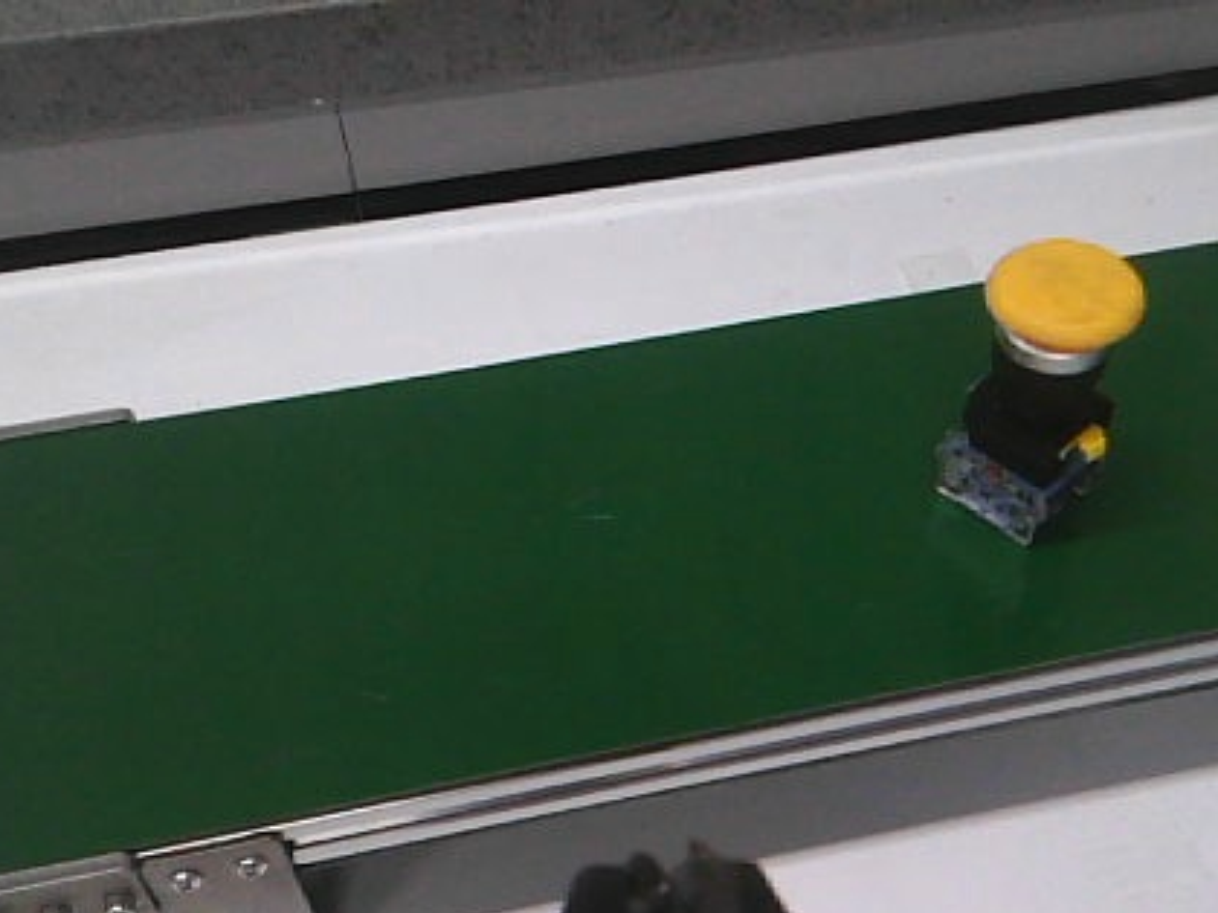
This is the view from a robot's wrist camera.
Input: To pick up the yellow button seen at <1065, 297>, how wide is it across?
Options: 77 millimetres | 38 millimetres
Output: 38 millimetres
